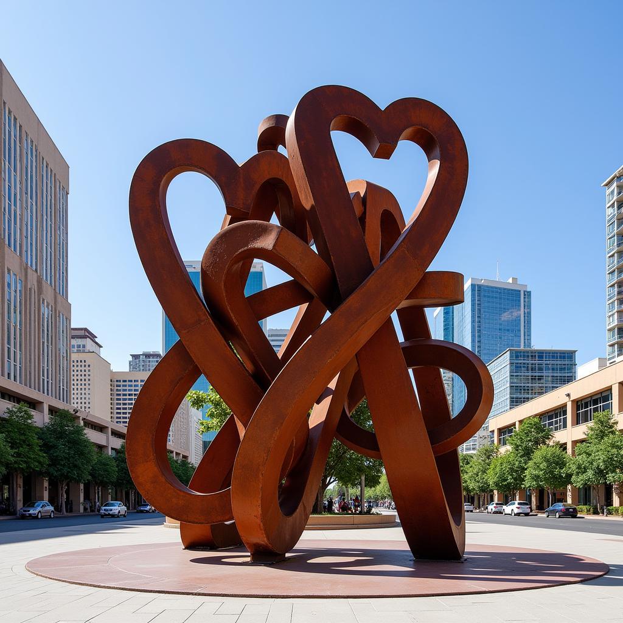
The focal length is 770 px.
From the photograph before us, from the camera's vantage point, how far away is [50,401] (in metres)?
73.0

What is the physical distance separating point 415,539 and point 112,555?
22.4ft

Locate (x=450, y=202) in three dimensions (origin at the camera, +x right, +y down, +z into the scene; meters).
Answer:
(2.50, -1.95, 13.88)

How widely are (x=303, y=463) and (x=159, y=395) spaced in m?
3.11

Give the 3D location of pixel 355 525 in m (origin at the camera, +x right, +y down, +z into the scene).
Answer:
(1.83, 9.01, 32.44)

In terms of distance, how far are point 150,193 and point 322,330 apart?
4300 millimetres

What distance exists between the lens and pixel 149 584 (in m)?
11.2

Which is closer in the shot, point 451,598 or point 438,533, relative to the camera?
point 451,598

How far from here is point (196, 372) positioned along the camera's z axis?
47.3 feet

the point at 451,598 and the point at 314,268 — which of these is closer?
the point at 451,598

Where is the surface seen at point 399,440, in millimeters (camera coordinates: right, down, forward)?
(1495, 2199, 13133)

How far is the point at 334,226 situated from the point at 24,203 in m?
67.6

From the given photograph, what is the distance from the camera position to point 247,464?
1207 centimetres

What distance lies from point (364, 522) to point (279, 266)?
22.1 metres

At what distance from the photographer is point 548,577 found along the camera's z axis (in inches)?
478

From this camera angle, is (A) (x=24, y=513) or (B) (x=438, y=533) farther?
(A) (x=24, y=513)

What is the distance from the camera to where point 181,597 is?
401 inches

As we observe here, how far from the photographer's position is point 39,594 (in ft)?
35.6

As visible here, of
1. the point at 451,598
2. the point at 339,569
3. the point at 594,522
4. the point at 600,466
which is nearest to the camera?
the point at 451,598

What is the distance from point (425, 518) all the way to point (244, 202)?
658cm

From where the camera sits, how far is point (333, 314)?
41.1 feet

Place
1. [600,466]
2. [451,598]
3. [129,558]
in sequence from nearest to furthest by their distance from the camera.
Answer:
[451,598], [129,558], [600,466]

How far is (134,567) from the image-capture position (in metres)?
13.6
